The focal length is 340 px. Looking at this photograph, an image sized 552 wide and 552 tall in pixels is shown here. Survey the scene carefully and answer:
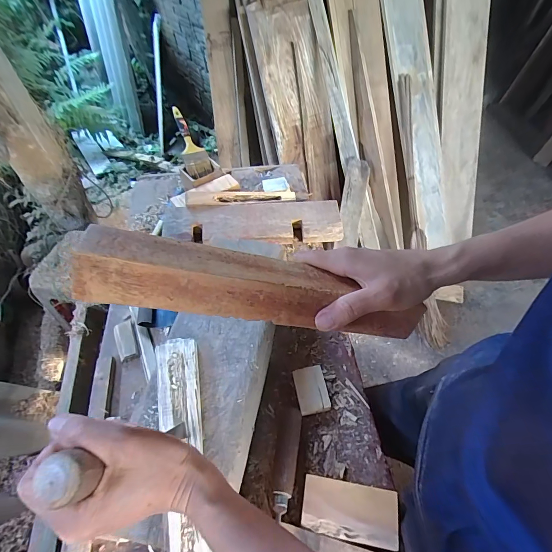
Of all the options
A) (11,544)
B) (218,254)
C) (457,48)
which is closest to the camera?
(218,254)

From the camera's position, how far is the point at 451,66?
125.7 centimetres

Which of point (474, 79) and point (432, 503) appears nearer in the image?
point (432, 503)

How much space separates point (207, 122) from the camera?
1.916 metres

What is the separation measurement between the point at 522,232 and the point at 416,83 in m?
1.171

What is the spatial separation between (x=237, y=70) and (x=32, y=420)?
1354mm

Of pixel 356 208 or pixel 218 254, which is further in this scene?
pixel 356 208

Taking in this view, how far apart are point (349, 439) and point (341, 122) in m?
1.026

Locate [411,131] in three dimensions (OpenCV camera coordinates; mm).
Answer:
(514, -548, 1276)

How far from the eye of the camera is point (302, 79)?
1.184 m

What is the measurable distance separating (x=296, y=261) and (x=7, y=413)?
3.720ft

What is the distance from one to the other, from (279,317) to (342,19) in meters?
1.242

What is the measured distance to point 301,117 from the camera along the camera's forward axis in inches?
48.52

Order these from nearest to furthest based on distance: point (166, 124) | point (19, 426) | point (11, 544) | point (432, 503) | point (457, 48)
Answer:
point (432, 503) < point (11, 544) < point (19, 426) < point (457, 48) < point (166, 124)

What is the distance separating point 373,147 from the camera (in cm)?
118.1

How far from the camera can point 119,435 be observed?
0.736ft

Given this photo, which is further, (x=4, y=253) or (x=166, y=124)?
(x=166, y=124)

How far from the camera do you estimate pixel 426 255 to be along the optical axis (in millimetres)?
300

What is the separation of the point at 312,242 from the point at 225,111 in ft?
2.669

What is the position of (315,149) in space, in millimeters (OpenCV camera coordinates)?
(155, -490, 1305)

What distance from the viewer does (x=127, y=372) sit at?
0.624 meters

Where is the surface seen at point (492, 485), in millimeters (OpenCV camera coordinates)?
(149, 143, 230)

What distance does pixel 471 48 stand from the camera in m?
1.257
